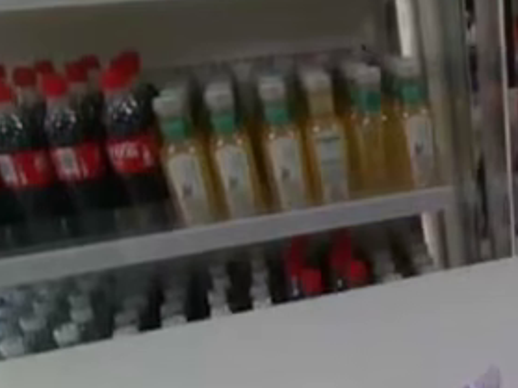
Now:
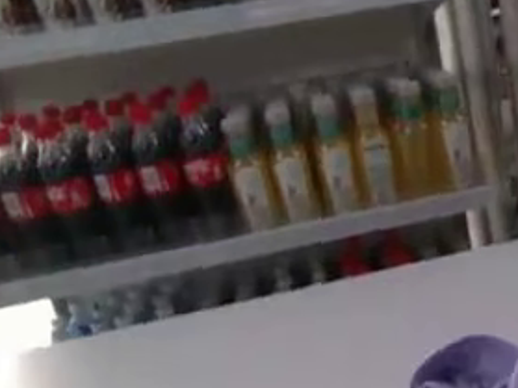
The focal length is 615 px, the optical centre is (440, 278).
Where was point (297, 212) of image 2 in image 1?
[239, 207]
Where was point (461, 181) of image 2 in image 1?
[420, 179]
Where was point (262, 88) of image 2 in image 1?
[202, 64]
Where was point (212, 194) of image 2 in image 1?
[140, 182]
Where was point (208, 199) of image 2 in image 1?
[136, 188]
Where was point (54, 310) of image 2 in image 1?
out of view
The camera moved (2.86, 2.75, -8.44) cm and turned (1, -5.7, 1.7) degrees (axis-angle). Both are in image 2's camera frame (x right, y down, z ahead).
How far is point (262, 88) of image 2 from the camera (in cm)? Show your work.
Same point in image 1: (202, 64)
Lens distortion: small
Corrected for the turn = (202, 64) rotated by (-1, 5.7, -1.7) degrees = (265, 89)
Disparity in x = 265 - 262 = 3 px, too small to triangulate
Depth by eye ≈ 129.0 cm
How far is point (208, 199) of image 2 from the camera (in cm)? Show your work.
Same point in image 1: (136, 188)
Lens distortion: small
Corrected for the turn = (136, 188) rotated by (-1, 5.7, -1.7) degrees = (207, 210)
Disparity in y = 210 - 199 = 11 px
Pixels from centre = 210 - 278 = -68 px
Depth = (focal length × move down - pixels from centre × move ahead) / disparity = (615 × 2.75 - (-68) × (-8.44)) / 11 = (1691.25 - 573.92) / 11 = 1117.33 / 11 = 101.6 cm
